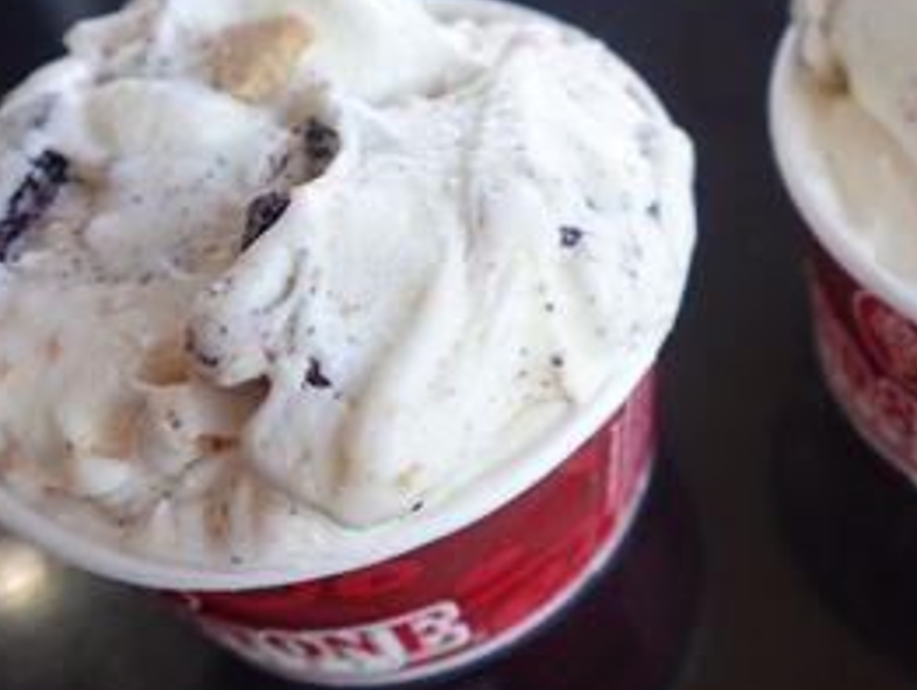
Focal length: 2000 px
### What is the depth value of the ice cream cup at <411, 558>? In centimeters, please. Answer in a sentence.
The camera sees the ice cream cup at <411, 558> at a depth of 23.4 centimeters.

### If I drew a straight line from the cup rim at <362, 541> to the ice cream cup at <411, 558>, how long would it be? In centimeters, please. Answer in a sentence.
The Euclidean distance from the cup rim at <362, 541> to the ice cream cup at <411, 558> measures 1.1 centimeters.

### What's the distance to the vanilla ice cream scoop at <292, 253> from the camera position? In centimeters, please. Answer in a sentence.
The camera is separated from the vanilla ice cream scoop at <292, 253> by 22.2 centimeters.

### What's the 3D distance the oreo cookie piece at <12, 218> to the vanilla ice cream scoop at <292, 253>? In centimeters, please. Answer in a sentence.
From the oreo cookie piece at <12, 218> to the vanilla ice cream scoop at <292, 253> it is 4.1 centimeters.

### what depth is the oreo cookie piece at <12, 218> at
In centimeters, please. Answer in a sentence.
The image puts the oreo cookie piece at <12, 218> at a depth of 23.9 centimeters.

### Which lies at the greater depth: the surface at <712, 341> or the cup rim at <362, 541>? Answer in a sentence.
Looking at the surface at <712, 341> and the cup rim at <362, 541>, the one further back is the surface at <712, 341>.

